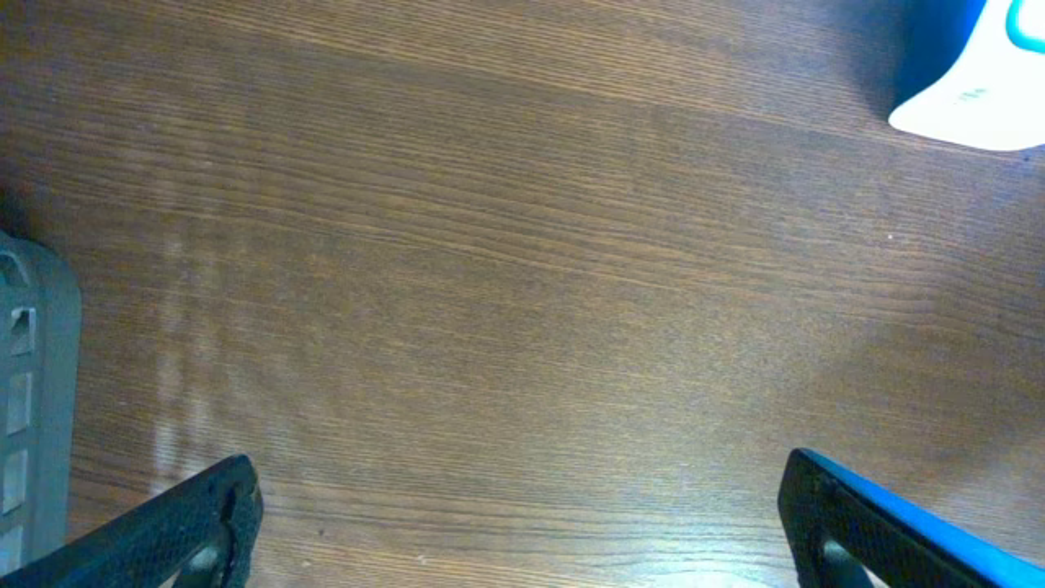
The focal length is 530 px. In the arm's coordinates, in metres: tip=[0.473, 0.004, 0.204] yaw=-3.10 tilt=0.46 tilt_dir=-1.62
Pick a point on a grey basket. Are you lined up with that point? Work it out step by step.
Grey basket: pixel (38, 283)
Where the gripper would land: (505, 355)
Error right in the image ≈ -0.235 m
Error up in the image ≈ 0.039 m
Image right, in the arm's axes = (cos(yaw), sin(yaw)) = (cos(-3.10), sin(-3.10)) = (-0.999, -0.042)
Image up, in the arm's axes = (-sin(yaw), cos(yaw)) = (0.042, -0.999)
Move = error right · image right + error up · image up = -0.235 · (-0.999, -0.042) + 0.039 · (0.042, -0.999) = (0.236, -0.029) m
New position = tip + move = (0.473, 0.004) + (0.236, -0.029) = (0.709, -0.025) m
Distance to move = √(0.236² + (-0.029)²) = 0.238 m
Lined up (within 0.02 m)? 0.238 ≥ 0.02, so no
